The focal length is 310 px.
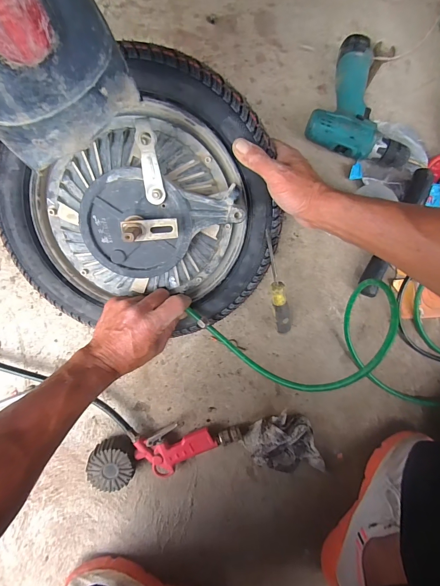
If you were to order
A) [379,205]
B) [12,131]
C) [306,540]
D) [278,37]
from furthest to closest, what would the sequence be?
[278,37] → [306,540] → [379,205] → [12,131]

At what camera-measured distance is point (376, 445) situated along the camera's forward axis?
54.0 cm

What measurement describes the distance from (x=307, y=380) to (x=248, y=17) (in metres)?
0.68

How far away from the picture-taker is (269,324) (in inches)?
20.80

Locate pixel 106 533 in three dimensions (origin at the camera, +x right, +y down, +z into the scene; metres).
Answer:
(-0.186, 0.394, 0.508)

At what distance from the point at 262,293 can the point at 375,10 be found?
60.3 cm

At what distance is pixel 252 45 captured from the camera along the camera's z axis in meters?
0.58

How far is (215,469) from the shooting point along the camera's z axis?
1.684 feet

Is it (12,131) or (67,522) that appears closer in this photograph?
(12,131)

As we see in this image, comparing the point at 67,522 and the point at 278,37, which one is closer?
the point at 67,522

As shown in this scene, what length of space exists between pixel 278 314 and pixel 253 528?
0.37 meters

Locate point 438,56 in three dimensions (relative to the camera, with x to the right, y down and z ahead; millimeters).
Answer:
(426, -463, 605)

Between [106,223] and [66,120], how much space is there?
153mm

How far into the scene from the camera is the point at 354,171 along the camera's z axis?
0.57 metres

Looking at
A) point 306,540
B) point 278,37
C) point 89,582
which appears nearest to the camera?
point 89,582

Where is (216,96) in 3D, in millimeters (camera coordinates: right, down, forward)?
(-4, -218, 343)

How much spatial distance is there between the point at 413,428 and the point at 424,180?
438 millimetres

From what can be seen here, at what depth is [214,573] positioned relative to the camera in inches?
20.62

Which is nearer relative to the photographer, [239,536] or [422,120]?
[239,536]

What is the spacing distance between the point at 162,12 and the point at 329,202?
525 millimetres

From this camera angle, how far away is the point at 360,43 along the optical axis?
536 mm

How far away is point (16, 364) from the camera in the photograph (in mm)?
484

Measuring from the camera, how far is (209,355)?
51.6cm
